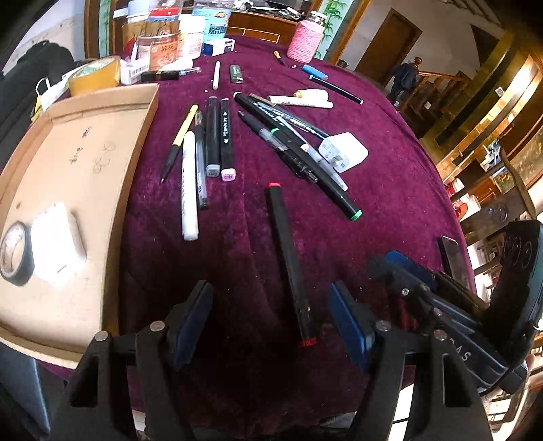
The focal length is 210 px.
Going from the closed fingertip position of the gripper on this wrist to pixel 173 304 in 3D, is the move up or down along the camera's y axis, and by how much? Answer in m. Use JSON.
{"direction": "down", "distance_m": 0.020}

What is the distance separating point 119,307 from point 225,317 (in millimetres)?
81

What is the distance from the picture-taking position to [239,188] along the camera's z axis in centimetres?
19.6

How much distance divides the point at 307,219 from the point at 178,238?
12.3cm

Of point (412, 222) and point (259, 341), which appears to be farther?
point (412, 222)

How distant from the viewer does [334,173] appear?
0.23 meters

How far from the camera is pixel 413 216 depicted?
0.27m

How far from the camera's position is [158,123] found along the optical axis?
211 mm

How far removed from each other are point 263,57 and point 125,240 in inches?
21.70

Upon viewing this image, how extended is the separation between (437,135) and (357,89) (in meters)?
1.91

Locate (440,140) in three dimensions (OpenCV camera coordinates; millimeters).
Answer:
(1770, -916, 1487)

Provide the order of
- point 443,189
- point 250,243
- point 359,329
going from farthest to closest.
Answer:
point 443,189
point 250,243
point 359,329

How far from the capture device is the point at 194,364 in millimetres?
115

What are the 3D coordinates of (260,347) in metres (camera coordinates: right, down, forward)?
(-0.007, 0.088, 0.136)

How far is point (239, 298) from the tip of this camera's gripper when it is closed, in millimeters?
35

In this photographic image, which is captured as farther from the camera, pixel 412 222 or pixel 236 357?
pixel 412 222

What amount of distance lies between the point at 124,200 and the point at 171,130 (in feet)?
0.40

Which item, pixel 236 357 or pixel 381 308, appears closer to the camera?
pixel 236 357

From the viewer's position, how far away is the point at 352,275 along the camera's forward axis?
19.0 cm

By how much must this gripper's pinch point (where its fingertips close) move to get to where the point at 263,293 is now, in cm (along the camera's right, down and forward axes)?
(-0.5, 1.7, 2.7)

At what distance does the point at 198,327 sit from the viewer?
0.09 metres

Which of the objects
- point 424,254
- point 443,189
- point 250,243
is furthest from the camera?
point 443,189

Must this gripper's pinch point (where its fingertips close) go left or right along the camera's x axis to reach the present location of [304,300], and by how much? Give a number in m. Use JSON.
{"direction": "right", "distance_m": 0.026}

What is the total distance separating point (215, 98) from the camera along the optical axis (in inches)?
9.54

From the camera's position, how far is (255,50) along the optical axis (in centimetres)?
44.3

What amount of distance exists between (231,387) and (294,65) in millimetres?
622

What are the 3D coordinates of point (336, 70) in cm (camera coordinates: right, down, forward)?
(23.1, -55.1, 54.7)
